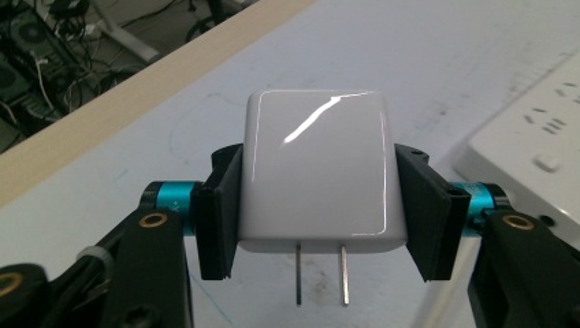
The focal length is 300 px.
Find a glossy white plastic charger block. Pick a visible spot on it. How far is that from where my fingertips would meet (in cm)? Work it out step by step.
Where the fingertips would meet: at (315, 183), depth ≈ 11.4 cm
Glossy white plastic charger block: at (320, 192), depth ≈ 9.2 cm
Ahead = object depth − fingertip depth = 9.2 − 11.4 = -2.2 cm
Right of the fingertips ≈ 0.0 cm
Down from the fingertips ≈ 0.1 cm
Distance = √(ahead² + right² + down²) = √((-2.2)² + 0.0² + 0.1²) = 2.2 cm
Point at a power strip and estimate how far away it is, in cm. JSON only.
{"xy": [520, 155], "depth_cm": 19.8}
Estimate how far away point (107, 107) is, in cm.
32.0
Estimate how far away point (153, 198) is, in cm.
8.3
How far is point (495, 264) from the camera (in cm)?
6.4
